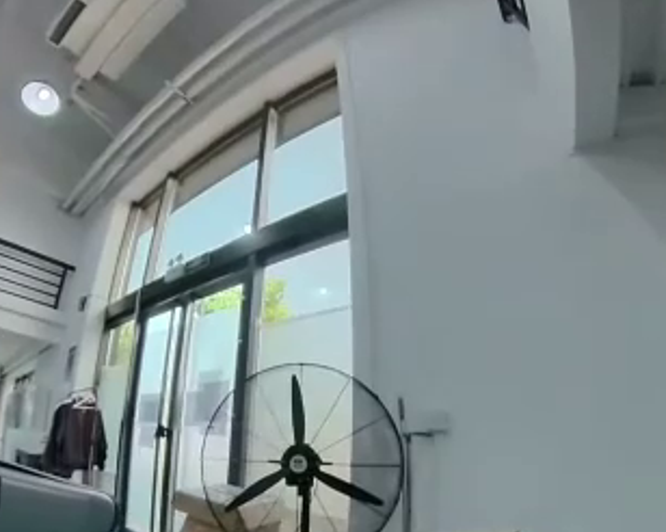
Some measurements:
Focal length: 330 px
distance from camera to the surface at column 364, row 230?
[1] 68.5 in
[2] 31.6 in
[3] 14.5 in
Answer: [1] 68.5 in
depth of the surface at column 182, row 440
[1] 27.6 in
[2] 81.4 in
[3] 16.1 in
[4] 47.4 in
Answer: [2] 81.4 in
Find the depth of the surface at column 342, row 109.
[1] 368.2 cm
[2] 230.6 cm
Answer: [2] 230.6 cm
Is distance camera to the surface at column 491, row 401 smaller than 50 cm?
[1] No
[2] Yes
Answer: [1] No
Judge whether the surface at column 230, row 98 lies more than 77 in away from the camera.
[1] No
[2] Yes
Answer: [2] Yes
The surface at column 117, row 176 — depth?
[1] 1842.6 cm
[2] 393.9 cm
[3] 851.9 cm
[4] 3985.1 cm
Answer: [2] 393.9 cm
